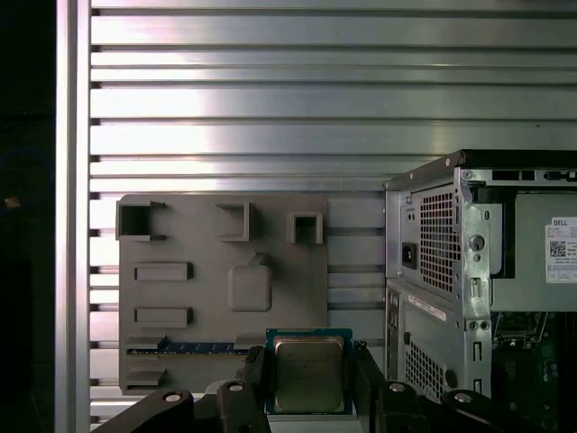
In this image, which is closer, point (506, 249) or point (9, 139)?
point (506, 249)

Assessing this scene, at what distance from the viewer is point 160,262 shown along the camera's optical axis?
1.224 ft

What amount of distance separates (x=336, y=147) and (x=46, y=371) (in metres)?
1.328

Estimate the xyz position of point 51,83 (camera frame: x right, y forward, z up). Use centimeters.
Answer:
(-81.4, 120.9, 47.1)

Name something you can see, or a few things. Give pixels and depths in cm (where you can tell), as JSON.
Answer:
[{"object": "ribbed metal table", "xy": [271, 90], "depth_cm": 38.4}, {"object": "cpu", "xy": [308, 372], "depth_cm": 14.7}, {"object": "grey plastic fixture", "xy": [226, 289]}]

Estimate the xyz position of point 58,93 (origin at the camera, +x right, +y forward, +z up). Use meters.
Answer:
(-0.249, 0.381, 0.138)

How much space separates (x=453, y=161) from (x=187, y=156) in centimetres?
26.7

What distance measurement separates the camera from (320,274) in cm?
37.6

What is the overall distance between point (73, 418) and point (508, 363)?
461mm

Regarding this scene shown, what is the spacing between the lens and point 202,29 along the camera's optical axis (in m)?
0.383

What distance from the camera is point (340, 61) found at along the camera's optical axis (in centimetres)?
38.5

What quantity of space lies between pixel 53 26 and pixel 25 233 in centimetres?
71.3

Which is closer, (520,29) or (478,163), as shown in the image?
(478,163)

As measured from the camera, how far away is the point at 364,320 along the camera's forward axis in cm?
38.2

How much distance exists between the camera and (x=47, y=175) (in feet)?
3.992

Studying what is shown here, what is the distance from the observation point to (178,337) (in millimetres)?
372

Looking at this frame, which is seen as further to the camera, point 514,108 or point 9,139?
point 9,139

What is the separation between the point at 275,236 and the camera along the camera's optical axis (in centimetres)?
37.5
